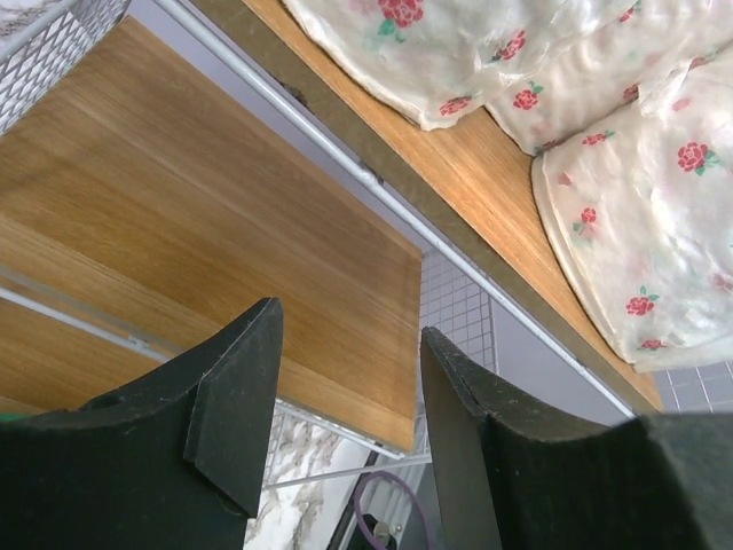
### Next: the spot at [598, 281] or the spot at [474, 411], which is closer to the camera? Answer in a sentence.
The nearer one is the spot at [474, 411].

### Okay, the spot at [391, 89] versus the spot at [649, 94]: which one's closer to the camera? Answer in a sentence.
The nearer one is the spot at [391, 89].

### Find the distance between the spot at [375, 256] and the camera. Answer in a sentence.
Its depth is about 14.6 inches.

### What's the z-distance of the spot at [77, 283] from the camera? Tell me briefly.
7.9 inches, roughly.

### How far apart, point to point, are the spot at [375, 256] and the spot at [474, 411]? Tell me briefly.
Estimated: 11.6 inches.

### So how far away from us is the spot at [439, 109] in this picture? Answer in a sentence.
The depth is 5.0 inches.

### What is the Euclidean distance between the spot at [439, 109] and the spot at [649, 94]? Tell me briefly.
roughly 3.5 inches

